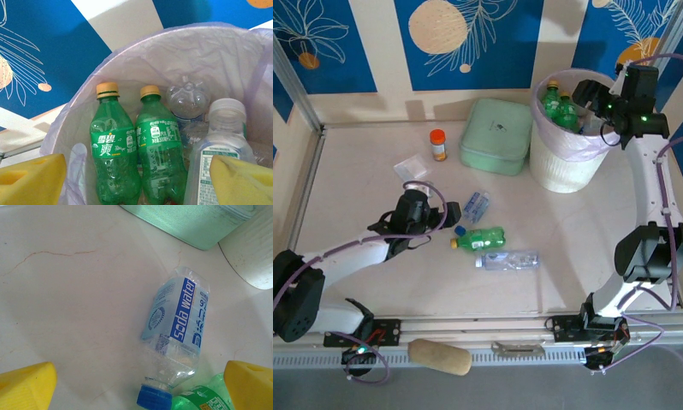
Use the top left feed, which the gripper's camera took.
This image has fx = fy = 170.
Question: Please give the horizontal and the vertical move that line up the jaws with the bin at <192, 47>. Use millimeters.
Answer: Correction is 68 millimeters right and 40 millimeters up.

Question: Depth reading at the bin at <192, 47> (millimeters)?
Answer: 208 millimeters, roughly.

